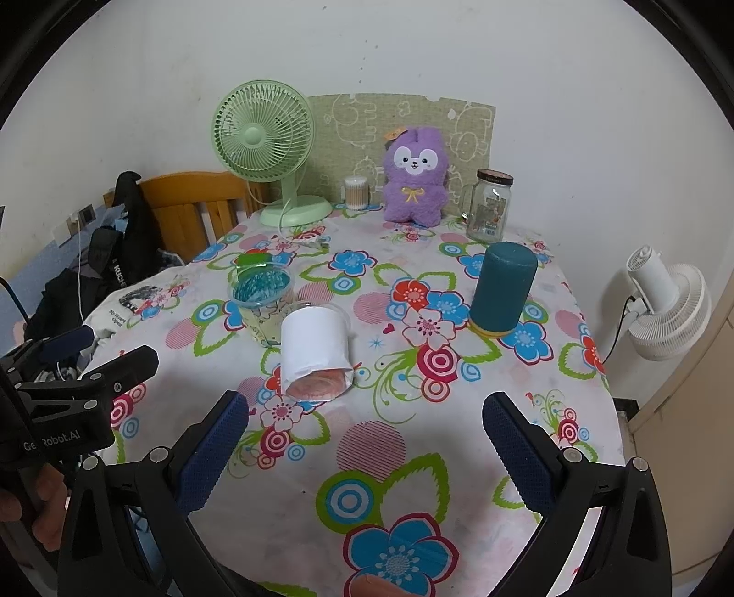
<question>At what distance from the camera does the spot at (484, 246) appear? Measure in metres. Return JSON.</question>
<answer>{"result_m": 0.510}</answer>
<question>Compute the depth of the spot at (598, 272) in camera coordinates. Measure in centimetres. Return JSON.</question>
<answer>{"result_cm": 58.4}</answer>
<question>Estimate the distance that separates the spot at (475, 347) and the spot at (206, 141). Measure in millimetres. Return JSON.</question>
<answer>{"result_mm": 880}</answer>
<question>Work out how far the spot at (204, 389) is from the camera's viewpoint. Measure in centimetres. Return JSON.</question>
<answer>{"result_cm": 26.5}</answer>
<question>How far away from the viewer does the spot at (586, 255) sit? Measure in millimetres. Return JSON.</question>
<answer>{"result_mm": 571}</answer>
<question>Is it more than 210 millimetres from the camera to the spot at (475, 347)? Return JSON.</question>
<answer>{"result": true}</answer>
